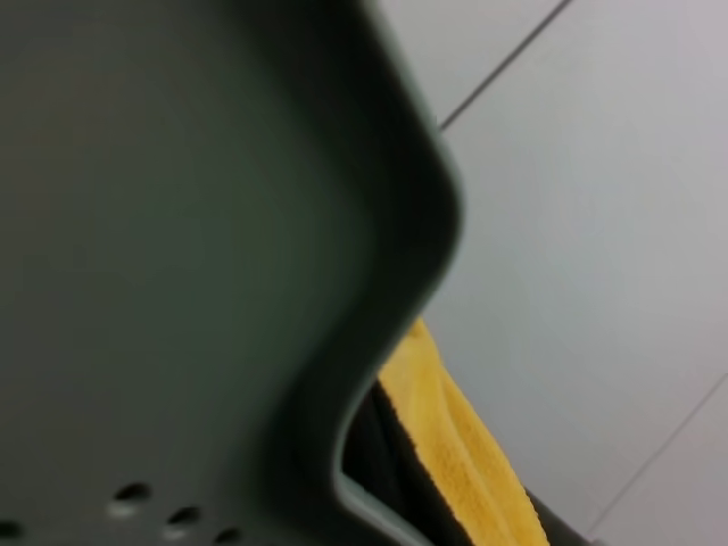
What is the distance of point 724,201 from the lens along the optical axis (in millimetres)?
603

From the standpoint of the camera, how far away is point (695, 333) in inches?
24.81

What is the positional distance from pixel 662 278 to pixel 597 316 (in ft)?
0.234

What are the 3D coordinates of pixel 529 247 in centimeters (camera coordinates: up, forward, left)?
(2.2, 53.6, -13.3)

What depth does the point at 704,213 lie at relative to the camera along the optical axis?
0.597 m

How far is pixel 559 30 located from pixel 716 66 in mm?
162

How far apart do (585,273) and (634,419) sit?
15.8cm

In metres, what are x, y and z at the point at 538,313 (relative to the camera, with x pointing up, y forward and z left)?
(-0.030, 0.558, -0.146)

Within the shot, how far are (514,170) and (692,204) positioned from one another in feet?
0.608

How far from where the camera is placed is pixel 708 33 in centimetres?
54.8

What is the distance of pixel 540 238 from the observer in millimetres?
536

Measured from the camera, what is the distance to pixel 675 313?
0.614 meters

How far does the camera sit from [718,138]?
582 millimetres

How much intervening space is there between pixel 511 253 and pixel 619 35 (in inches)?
6.96

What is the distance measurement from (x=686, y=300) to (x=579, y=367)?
120mm

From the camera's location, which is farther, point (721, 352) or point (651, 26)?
point (721, 352)

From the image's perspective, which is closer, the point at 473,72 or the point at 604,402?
the point at 473,72

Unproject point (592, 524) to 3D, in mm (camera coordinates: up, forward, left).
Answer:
(-228, 639, -215)

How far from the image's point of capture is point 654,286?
596mm

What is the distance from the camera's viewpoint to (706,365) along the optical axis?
25.42 inches
